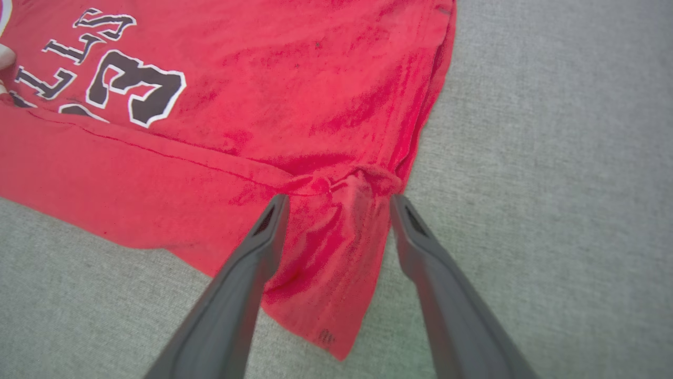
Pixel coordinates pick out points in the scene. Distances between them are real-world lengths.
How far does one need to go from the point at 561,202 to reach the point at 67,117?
0.290 meters

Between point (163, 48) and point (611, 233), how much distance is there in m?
0.286

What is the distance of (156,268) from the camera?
12.9 centimetres

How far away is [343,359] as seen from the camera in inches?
4.29

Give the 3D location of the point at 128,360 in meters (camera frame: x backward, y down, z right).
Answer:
(-0.120, 0.085, -0.101)

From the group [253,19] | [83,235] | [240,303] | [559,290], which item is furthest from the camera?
[253,19]

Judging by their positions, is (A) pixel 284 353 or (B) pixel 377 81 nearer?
(A) pixel 284 353

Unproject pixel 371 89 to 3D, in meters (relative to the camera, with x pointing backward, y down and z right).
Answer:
(-0.143, -0.054, 0.020)

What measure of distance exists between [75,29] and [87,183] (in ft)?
0.512

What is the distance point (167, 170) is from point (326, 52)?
0.377ft

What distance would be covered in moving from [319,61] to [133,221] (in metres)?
0.138

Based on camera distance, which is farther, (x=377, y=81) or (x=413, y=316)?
(x=377, y=81)

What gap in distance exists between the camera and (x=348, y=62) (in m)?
0.155

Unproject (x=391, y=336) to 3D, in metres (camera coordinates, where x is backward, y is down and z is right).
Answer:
(-0.112, 0.066, 0.025)

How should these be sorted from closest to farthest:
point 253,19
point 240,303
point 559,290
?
1. point 240,303
2. point 559,290
3. point 253,19

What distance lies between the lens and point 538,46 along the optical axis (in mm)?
162

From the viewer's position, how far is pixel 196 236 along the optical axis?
130 millimetres

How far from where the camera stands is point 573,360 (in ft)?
0.343

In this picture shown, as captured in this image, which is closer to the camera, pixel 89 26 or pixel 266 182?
pixel 266 182

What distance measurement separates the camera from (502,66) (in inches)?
6.15

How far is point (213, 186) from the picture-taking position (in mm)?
136

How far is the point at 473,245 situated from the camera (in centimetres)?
12.1

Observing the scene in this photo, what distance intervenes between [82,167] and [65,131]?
0.105 feet
